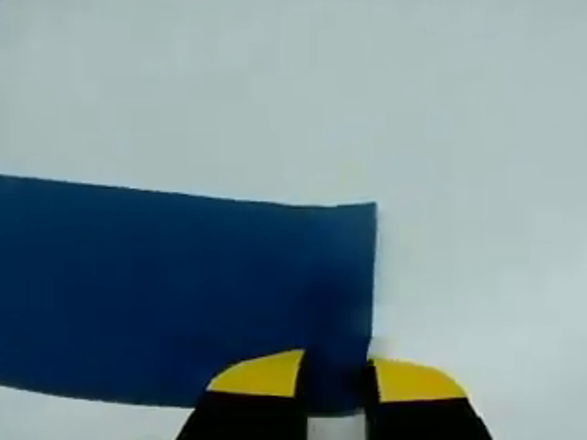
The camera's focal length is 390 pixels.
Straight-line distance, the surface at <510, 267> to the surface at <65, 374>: 7 in.
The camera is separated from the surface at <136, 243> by 7 in.
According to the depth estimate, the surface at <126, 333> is 5 in from the camera.
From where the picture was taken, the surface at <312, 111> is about 9 in away.
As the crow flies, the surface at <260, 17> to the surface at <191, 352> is 12 in.
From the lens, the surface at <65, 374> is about 5 in away.
